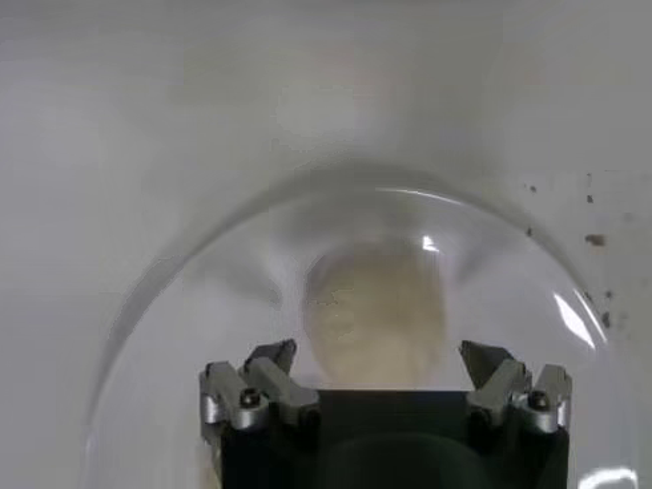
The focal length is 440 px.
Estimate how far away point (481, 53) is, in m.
0.298
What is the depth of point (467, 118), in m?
0.292
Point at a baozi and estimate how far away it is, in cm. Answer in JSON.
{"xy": [374, 319], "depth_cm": 26.8}
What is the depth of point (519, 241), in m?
0.283
